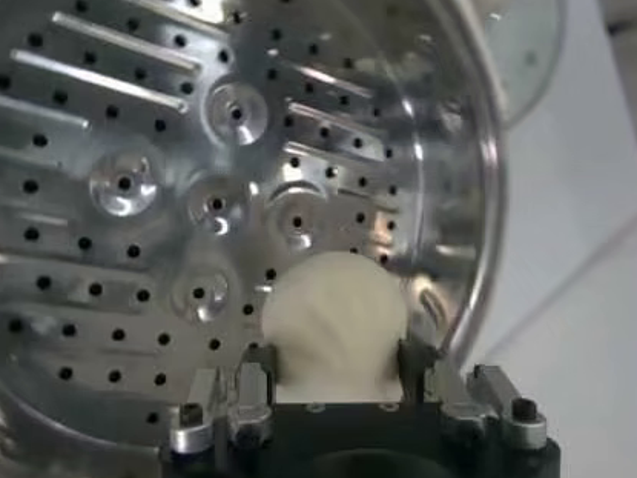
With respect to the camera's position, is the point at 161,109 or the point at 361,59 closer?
the point at 161,109

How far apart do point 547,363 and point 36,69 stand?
0.54 m

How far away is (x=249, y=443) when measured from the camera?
0.15m

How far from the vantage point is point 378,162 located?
0.33 metres

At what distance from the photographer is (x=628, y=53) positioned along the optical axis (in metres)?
1.25

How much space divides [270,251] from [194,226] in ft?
0.16

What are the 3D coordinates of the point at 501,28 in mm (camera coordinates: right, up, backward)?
(199, 229, -549)

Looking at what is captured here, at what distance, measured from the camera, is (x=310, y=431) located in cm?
15.1

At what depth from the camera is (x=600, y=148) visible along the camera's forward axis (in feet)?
2.10

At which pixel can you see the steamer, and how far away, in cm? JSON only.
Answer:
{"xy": [114, 179], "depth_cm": 26.2}

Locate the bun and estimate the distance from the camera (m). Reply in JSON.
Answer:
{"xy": [338, 321], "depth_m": 0.226}

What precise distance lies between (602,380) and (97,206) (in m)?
0.49

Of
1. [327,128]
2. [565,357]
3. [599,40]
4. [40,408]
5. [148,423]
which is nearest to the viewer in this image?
[40,408]

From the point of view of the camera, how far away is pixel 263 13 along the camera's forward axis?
287 mm

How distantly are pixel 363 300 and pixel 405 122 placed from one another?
6.02 inches

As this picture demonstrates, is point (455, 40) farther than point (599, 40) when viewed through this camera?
No

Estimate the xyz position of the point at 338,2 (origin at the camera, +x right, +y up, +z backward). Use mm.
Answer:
(12, 142, -303)

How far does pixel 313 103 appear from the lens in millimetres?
308

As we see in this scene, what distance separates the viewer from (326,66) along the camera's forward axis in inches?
12.16
